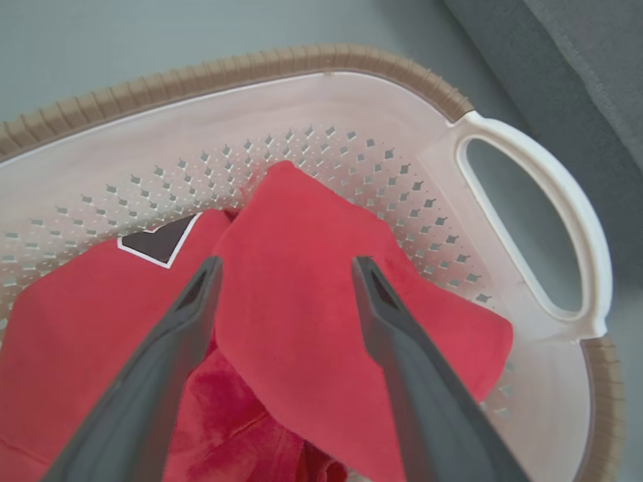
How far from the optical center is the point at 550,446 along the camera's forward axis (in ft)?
0.49

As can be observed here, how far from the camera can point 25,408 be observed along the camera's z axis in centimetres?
13.8

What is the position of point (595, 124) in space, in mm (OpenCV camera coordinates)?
(213, -91, 267)

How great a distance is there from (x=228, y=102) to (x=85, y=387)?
6.44 inches

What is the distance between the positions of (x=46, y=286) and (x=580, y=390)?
0.28 metres

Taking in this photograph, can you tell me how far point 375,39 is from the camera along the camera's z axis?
368mm

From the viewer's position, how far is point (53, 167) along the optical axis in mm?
131

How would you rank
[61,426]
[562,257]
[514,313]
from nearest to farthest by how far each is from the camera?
[61,426]
[514,313]
[562,257]

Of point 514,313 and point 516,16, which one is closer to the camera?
point 514,313

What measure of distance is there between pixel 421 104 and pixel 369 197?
0.247ft

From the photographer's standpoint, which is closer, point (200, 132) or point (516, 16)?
point (200, 132)

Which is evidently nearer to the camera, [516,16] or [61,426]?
[61,426]

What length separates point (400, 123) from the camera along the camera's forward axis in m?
0.19

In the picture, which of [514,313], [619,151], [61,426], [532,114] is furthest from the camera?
[532,114]

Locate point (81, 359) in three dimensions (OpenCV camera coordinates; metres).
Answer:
(-0.127, 0.063, 0.155)

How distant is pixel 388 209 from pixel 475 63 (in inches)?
10.95

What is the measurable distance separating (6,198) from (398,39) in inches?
15.57

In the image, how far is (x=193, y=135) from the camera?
164 millimetres

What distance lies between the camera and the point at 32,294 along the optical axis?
163 millimetres

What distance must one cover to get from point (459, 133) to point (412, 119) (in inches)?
1.04

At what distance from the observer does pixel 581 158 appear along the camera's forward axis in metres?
0.29

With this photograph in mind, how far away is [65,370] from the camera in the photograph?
15.0 centimetres

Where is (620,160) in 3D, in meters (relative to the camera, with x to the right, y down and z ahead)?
(0.228, -0.062, 0.261)
